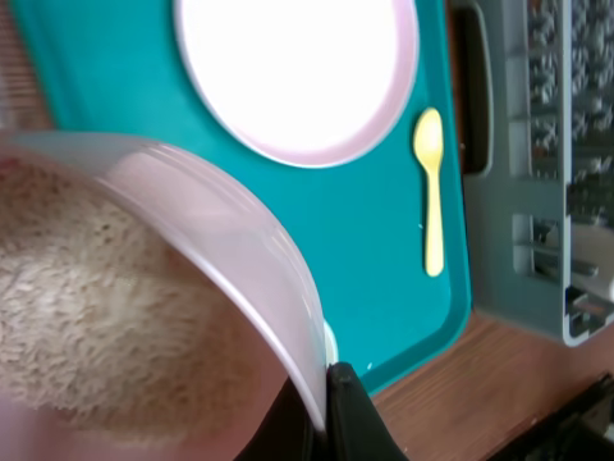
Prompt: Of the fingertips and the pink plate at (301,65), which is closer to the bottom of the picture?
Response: the fingertips

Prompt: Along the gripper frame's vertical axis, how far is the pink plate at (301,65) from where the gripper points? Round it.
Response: up 0.05 m

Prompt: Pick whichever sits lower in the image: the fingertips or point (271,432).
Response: point (271,432)

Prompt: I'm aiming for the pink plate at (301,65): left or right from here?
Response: left

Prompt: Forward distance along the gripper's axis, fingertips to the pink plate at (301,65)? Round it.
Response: about 0.26 m

